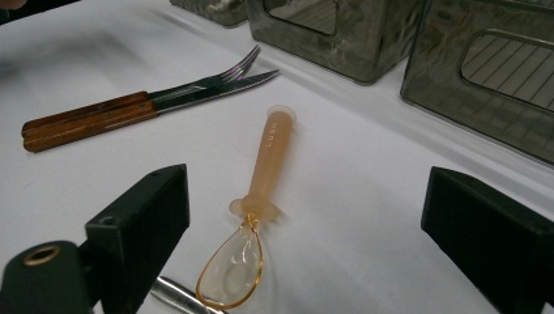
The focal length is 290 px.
What distance separates the orange spoon at (261, 196) from the camera, in centimetres?
15.9 cm.
What's the 3D distance the spot at (160, 172) to the orange spoon at (261, 196), in centimetres?
7.9 cm.
Find out if the spot at (250, 292) is farther than 18 cm from the camera
No.
Does the camera see the spot at (518, 110) at a greater distance than the spot at (139, 43)?
No.
Looking at this photo, what's the depth of the spot at (160, 172), in centimetres?
8.7 cm.
What is the distance between the camera and the spot at (378, 204), in centimetres?
15.5 cm.
